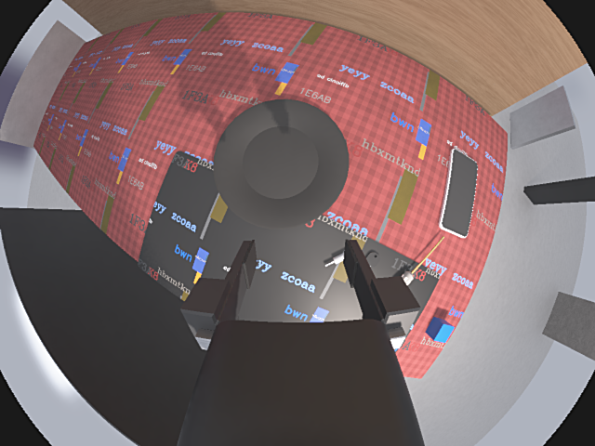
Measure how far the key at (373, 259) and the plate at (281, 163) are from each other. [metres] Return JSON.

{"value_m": 0.187}

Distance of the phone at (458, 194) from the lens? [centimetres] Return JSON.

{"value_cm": 26.7}

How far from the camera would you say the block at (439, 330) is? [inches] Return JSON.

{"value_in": 9.8}

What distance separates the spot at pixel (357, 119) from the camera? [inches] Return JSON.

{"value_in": 11.0}

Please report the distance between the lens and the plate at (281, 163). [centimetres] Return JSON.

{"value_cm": 27.9}

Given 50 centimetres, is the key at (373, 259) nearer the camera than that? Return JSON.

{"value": true}

